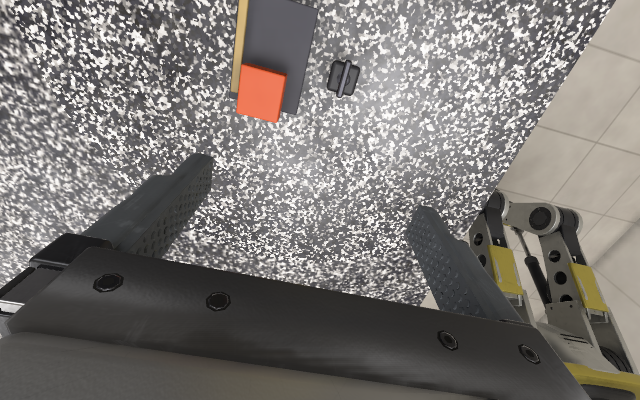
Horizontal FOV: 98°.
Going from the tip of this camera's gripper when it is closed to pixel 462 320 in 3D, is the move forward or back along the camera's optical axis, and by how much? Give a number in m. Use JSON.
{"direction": "back", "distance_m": 0.084}

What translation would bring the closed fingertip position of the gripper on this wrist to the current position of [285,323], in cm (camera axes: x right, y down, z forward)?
(-0.5, 2.6, -9.7)

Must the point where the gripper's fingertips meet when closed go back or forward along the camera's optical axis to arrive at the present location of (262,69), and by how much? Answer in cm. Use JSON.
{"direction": "forward", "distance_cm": 16.2}

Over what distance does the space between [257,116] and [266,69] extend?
5.3 cm

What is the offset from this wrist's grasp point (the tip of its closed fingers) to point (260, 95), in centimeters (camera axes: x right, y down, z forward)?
(-6.7, -12.0, 17.3)

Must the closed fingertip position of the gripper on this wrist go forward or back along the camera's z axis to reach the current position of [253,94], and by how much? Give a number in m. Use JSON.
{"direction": "forward", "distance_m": 0.172}

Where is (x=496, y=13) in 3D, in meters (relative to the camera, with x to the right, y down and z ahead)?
(0.204, -0.216, 0.325)

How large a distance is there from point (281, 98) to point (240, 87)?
4.8 cm

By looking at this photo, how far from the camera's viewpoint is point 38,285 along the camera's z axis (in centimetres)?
6.0

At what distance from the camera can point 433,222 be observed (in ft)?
0.459

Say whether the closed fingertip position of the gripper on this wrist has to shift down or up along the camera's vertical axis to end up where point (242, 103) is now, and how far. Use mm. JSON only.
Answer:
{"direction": "up", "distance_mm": 112}

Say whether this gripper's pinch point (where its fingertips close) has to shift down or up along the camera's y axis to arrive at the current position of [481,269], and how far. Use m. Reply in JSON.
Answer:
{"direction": "down", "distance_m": 0.030}

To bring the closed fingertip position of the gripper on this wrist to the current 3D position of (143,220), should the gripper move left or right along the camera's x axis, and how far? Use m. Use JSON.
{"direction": "left", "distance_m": 0.054}

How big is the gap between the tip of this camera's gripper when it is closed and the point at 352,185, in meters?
0.288

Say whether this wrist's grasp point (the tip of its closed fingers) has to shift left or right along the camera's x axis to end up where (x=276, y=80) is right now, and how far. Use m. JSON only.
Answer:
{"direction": "left", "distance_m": 0.047}

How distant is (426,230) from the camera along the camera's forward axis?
14.1 cm

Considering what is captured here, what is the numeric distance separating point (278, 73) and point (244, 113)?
0.061 meters

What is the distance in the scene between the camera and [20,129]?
0.392m

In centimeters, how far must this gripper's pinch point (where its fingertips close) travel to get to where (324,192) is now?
28.9

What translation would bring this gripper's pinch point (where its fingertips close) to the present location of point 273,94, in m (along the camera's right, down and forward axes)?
(-0.052, -0.121, 0.172)
